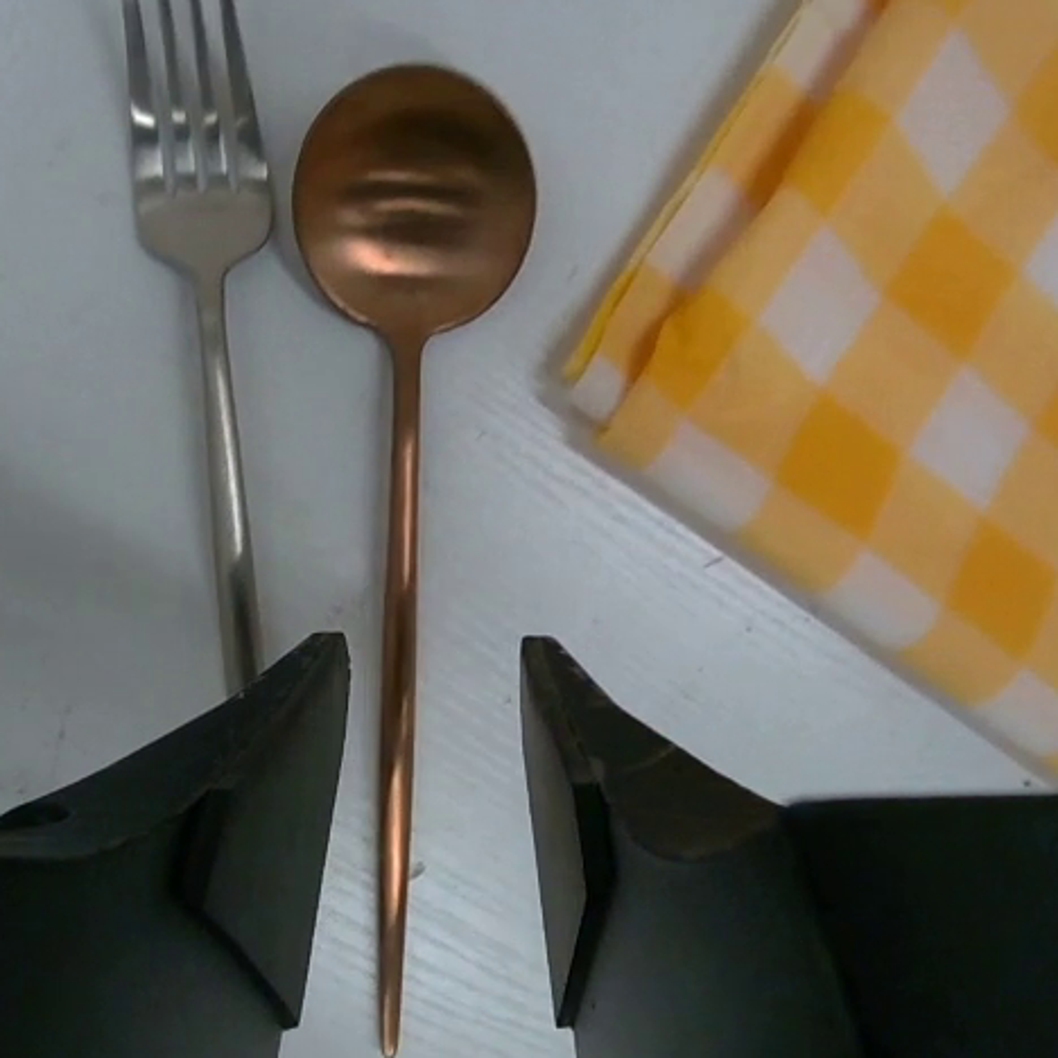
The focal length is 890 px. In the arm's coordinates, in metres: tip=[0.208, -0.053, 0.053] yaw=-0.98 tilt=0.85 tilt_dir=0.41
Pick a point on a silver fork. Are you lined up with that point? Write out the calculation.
Silver fork: pixel (200, 170)
Spot straight below the gripper: (414, 618)
Error right in the picture: about -0.043 m
Error up in the picture: about 0.092 m
Picture right, in the arm's axes = (cos(yaw), sin(yaw)) = (cos(-0.98), sin(-0.98)) = (0.557, -0.830)
Picture up, in the arm's axes = (-sin(yaw), cos(yaw)) = (0.830, 0.557)
Move = error right * picture right + error up * picture up = -0.043 * (0.557, -0.830) + 0.092 * (0.830, 0.557) = (0.052, 0.087) m
New position = tip + move = (0.208, -0.053) + (0.052, 0.087) = (0.260, 0.034) m
Distance to move = sqrt(0.052^2 + 0.087^2) = 0.101 m
Lined up (within 0.02 m)? 0.101 >= 0.02, so no
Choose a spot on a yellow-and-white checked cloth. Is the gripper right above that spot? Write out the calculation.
Yellow-and-white checked cloth: pixel (894, 349)
Spot straight below the gripper: (414, 618)
Error right in the picture: about 0.109 m
Error up in the picture: about 0.060 m
Picture right, in the arm's axes = (cos(yaw), sin(yaw)) = (cos(-0.98), sin(-0.98)) = (0.557, -0.830)
Picture up, in the arm's axes = (-sin(yaw), cos(yaw)) = (0.830, 0.557)
Move = error right * picture right + error up * picture up = 0.109 * (0.557, -0.830) + 0.060 * (0.830, 0.557) = (0.111, -0.057) m
New position = tip + move = (0.208, -0.053) + (0.111, -0.057) = (0.319, -0.110) m
Distance to move = sqrt(0.111^2 + (-0.057)^2) = 0.125 m
Lined up (within 0.02 m)? 0.125 >= 0.02, so no
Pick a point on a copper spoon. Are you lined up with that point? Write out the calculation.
Copper spoon: pixel (417, 175)
Spot straight below the gripper: (414, 618)
Error right in the picture: about -0.001 m
Error up in the picture: about 0.088 m
Picture right, in the arm's axes = (cos(yaw), sin(yaw)) = (cos(-0.98), sin(-0.98)) = (0.557, -0.830)
Picture up, in the arm's axes = (-sin(yaw), cos(yaw)) = (0.830, 0.557)
Move = error right * picture right + error up * picture up = -0.001 * (0.557, -0.830) + 0.088 * (0.830, 0.557) = (0.072, 0.050) m
New position = tip + move = (0.208, -0.053) + (0.072, 0.050) = (0.280, -0.003) m
Distance to move = sqrt(0.072^2 + 0.050^2) = 0.088 m
Lined up (within 0.02 m)? 0.088 >= 0.02, so no
